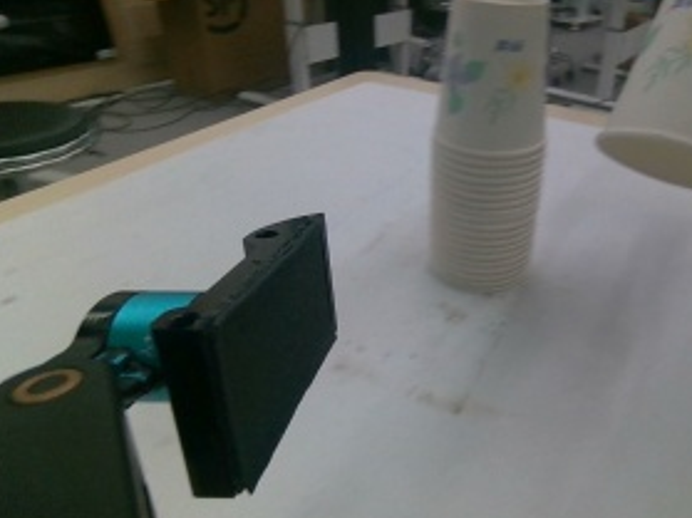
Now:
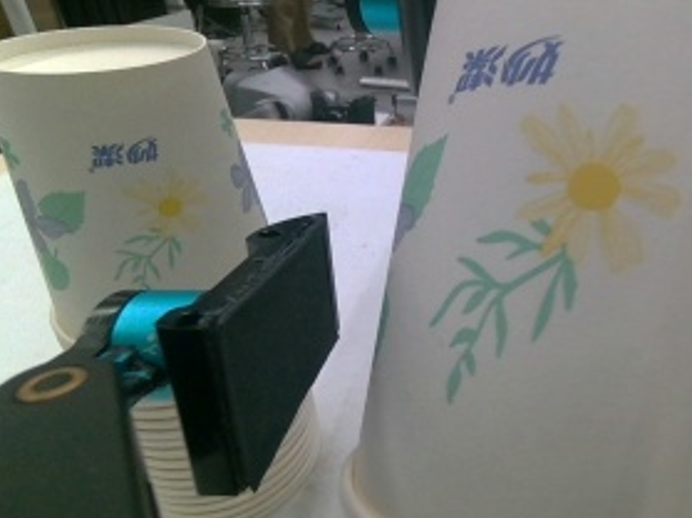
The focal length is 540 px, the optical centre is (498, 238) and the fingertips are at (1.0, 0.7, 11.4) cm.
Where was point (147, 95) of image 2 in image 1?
[525, 21]
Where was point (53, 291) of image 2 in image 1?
[445, 115]
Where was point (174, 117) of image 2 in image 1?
[532, 33]
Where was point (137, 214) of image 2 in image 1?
[504, 78]
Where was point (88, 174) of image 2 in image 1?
[491, 53]
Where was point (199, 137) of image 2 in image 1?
[538, 46]
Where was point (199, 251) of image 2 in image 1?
[523, 103]
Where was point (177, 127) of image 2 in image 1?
[532, 38]
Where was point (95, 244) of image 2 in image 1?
[482, 89]
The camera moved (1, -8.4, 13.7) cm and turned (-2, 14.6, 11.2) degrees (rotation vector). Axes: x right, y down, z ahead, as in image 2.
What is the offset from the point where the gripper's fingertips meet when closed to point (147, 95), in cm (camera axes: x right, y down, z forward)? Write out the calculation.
Match in image 1: (525, 21)
Lens distortion: small
With the camera's turn undone = (525, 21) rotated by (2, -14.6, -11.2) degrees = (339, 4)
Disparity in x = 339 - 147 = 192 px
Pixels from centre = 339 - 498 = -159 px
Depth = (focal length * move right - pixels from centre * move ahead) / disparity = (540 * 1 - (-159) * 13.7) / 192 = (540 - (-2178.3)) / 192 = 2718.3 / 192 = 14.2 cm
Right of the camera = (x - centre x) * depth / focal length = (147 - 498) * 14.2 / 540 = -9.2 cm
Down from the camera = (y - centre y) * depth / focal length = (95 - 238) * 14.2 / 540 = -3.8 cm
From the fingertips = (right, down, depth) - fingertips = (-9.2, -3.8, 14.2) - (1.0, 0.7, 11.4) = (-10.2, -4.5, 2.8) cm
Between the fingers? no
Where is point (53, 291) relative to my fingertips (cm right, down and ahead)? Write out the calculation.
Match in image 1: (445, 115)
Lens distortion: small
With the camera's turn undone = (445, 115) rotated by (2, -14.6, -11.2) degrees = (272, 114)
Disparity in x = 272 - 53 = 219 px
Pixels from centre = 272 - 498 = -226 px
Depth = (focal length * move right - pixels from centre * move ahead) / disparity = (540 * 1 - (-226) * 13.7) / 219 = (540 - (-3096.2)) / 219 = 3636.2 / 219 = 16.6 cm
Right of the camera ≈ -13.9 cm
Down from the camera ≈ 1.6 cm
From the fingertips = (right, down, depth) - fingertips = (-13.9, 1.6, 16.6) - (1.0, 0.7, 11.4) = (-14.9, 0.9, 5.2) cm
Between the fingers? no
